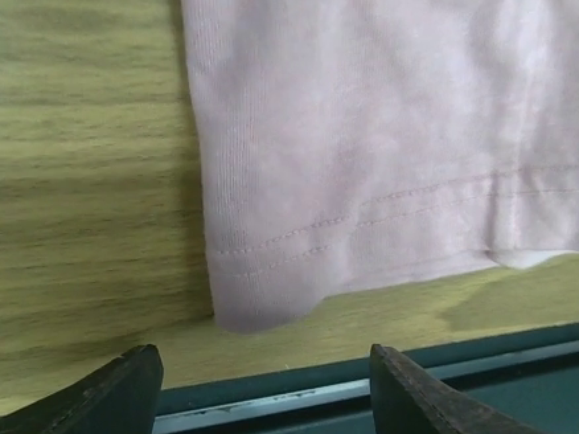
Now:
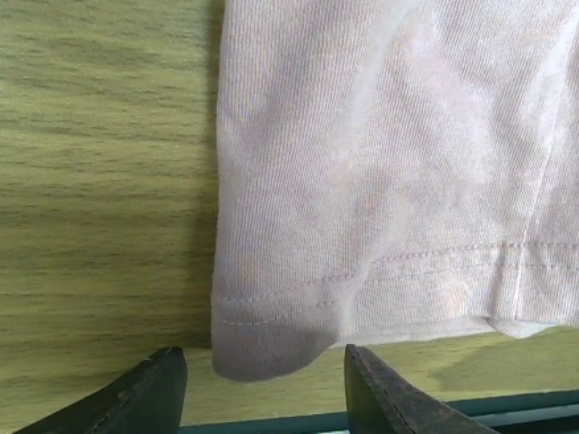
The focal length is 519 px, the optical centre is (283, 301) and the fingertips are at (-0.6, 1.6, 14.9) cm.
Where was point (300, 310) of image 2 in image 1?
[295, 258]
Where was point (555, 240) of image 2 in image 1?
[547, 163]
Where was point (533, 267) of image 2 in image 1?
[527, 194]
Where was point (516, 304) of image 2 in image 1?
[513, 234]
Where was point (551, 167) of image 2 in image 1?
[536, 88]
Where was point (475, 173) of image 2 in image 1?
[457, 104]
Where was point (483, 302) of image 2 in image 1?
[480, 235]
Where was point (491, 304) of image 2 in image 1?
[488, 237]
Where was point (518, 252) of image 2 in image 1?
[511, 180]
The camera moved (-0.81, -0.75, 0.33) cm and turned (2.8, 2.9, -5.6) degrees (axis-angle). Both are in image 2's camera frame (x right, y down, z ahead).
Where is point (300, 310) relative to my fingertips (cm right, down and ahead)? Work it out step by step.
In image 1: (295, 258)
Lens distortion: small
Corrected for the turn = (295, 258) rotated by (-2.8, -2.9, 5.6) degrees = (272, 284)
Disparity in x = 272 - 300 = -28 px
Pixels from centre = 272 - 283 = -11 px
Depth = (focal length * move right - pixels from centre * move ahead) / disparity = (519 * (-0.81) - (-11) * 0.33) / (-28) = (-420.39 - (-3.63)) / (-28) = -416.76 / (-28) = 14.9 cm
Right of the camera = (x - centre x) * depth / focal length = (300 - 283) * 14.9 / 519 = 0.5 cm
Down from the camera = (y - centre y) * depth / focal length = (310 - 301) * 14.9 / 519 = 0.3 cm
Offset = (right, down, depth) - fingertips = (0.5, 0.3, 14.9) - (-0.6, 1.6, 14.9) = (1.1, -1.3, 0.0) cm
Between the fingers? maybe
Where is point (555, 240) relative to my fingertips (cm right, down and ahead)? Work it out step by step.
In image 1: (547, 163)
Lens distortion: small
Corrected for the turn = (547, 163) rotated by (-2.8, -2.9, 5.6) degrees = (523, 217)
Disparity in x = 523 - 555 = -32 px
Pixels from centre = 523 - 283 = 240 px
Depth = (focal length * move right - pixels from centre * move ahead) / disparity = (519 * (-0.81) - 240 * 0.33) / (-32) = (-420.39 - 79.2) / (-32) = -499.59 / (-32) = 15.6 cm
Right of the camera = (x - centre x) * depth / focal length = (555 - 283) * 15.6 / 519 = 8.2 cm
Down from the camera = (y - centre y) * depth / focal length = (240 - 301) * 15.6 / 519 = -1.8 cm
Offset = (right, down, depth) - fingertips = (8.2, -1.8, 15.6) - (-0.6, 1.6, 14.9) = (8.8, -3.4, 0.7) cm
Between the fingers? no
